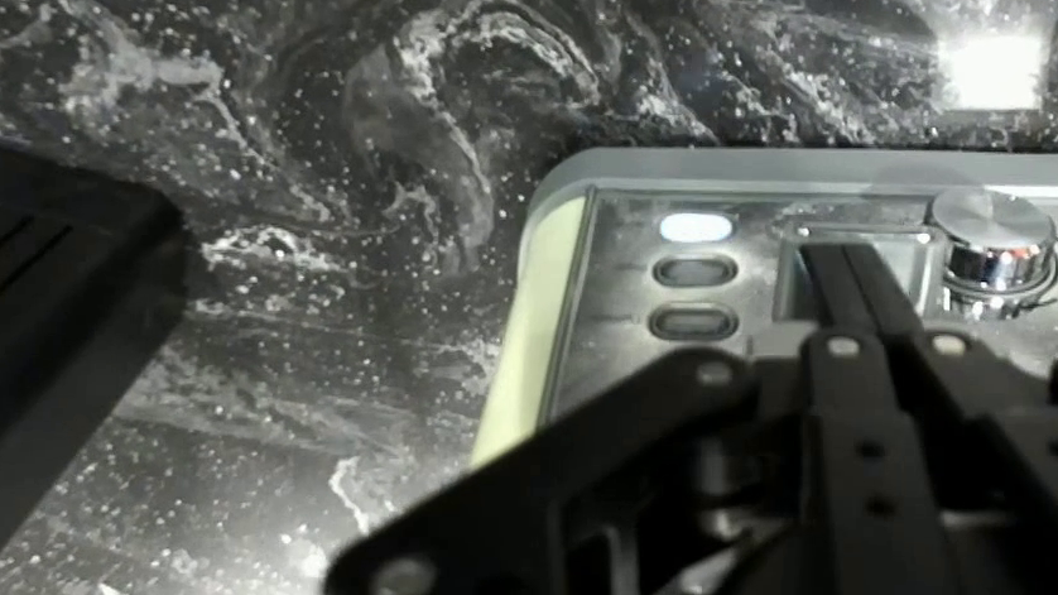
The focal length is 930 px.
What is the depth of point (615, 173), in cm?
23.2
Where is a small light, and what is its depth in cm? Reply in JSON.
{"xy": [687, 226], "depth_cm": 21.3}
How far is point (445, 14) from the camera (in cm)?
23.4
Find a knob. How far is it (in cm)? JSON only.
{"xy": [1000, 230], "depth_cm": 20.2}
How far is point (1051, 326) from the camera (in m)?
0.201
